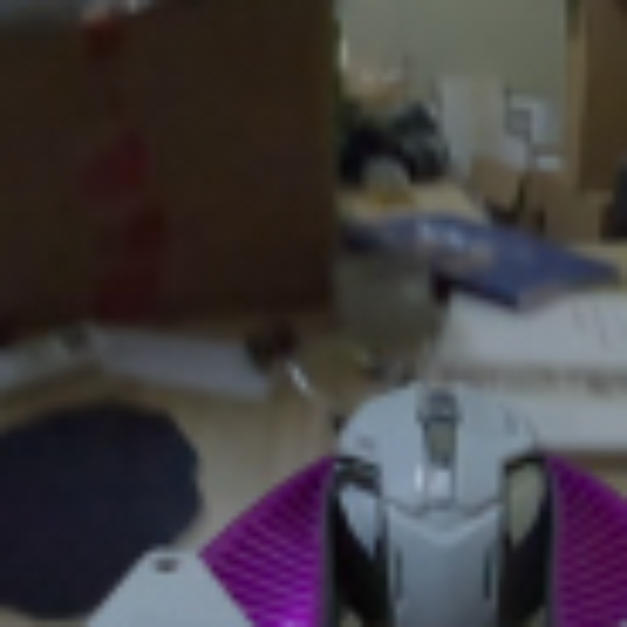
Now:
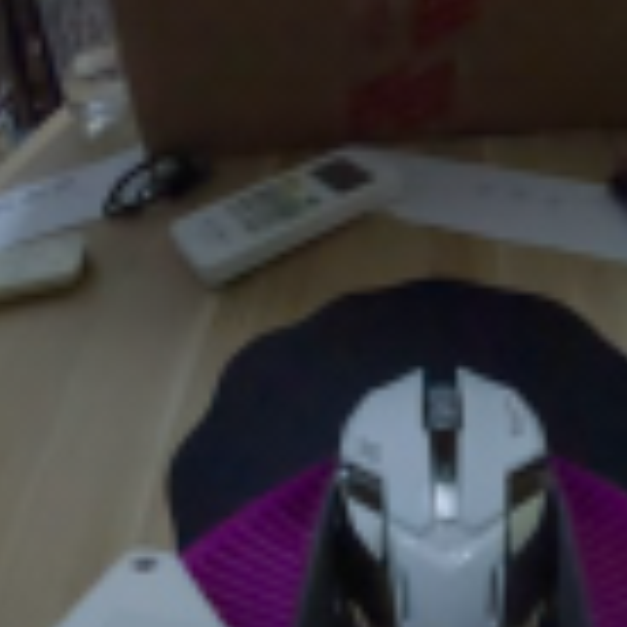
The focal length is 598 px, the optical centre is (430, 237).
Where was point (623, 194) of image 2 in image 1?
[253, 349]
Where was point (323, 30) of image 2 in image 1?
[74, 244]
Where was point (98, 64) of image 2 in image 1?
out of view
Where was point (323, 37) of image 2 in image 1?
[75, 249]
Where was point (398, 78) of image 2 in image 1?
[123, 277]
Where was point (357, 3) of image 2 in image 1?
[92, 226]
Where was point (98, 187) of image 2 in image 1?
out of view
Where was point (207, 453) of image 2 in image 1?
out of view
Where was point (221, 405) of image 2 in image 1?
out of view
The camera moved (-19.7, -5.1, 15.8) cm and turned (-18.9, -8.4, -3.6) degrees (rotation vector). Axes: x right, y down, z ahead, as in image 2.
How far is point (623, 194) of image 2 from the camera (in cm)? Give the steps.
Match in image 1: (253, 349)
Lens distortion: too large to triangulate
Estimated depth ≈ 35.1 cm
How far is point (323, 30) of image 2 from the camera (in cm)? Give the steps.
Match in image 1: (74, 244)
Lens distortion: too large to triangulate
Estimated depth ≈ 37.0 cm
